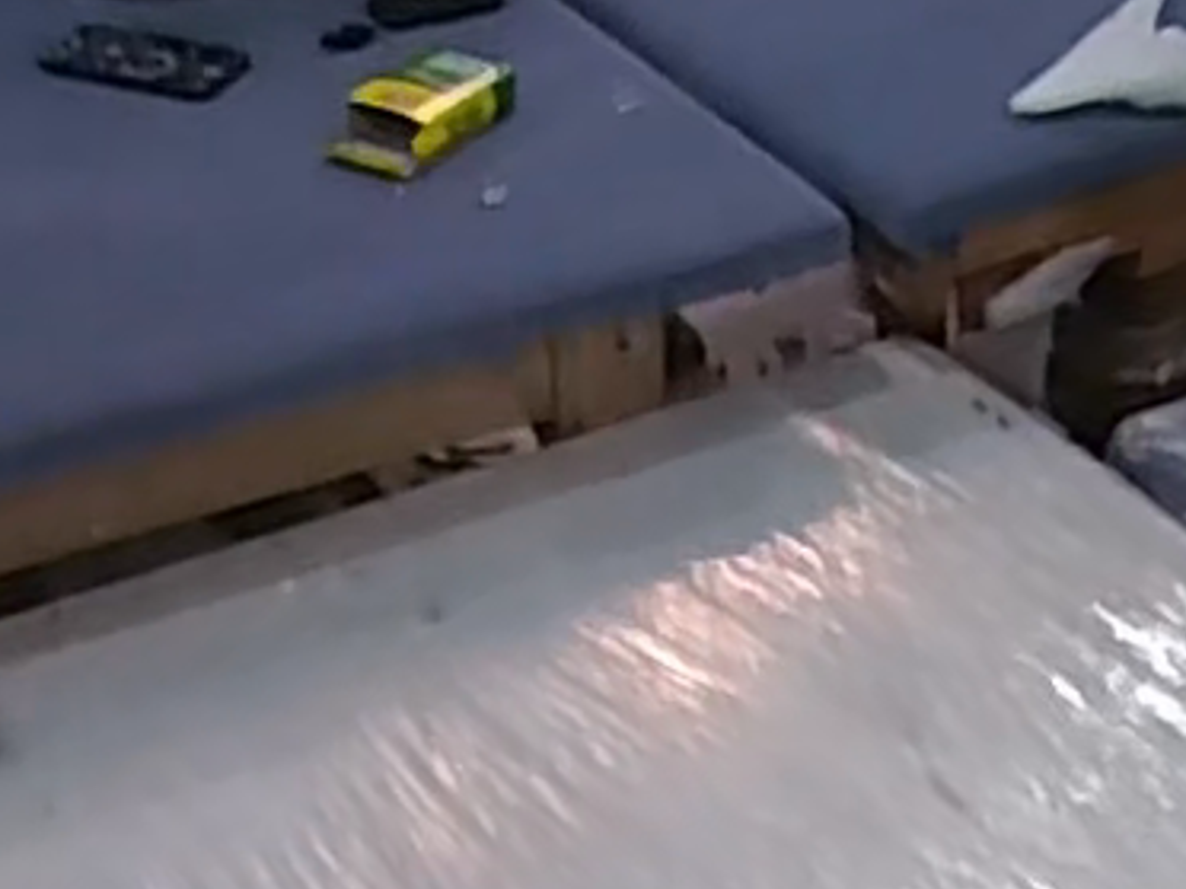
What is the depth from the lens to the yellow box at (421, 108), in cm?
156.2
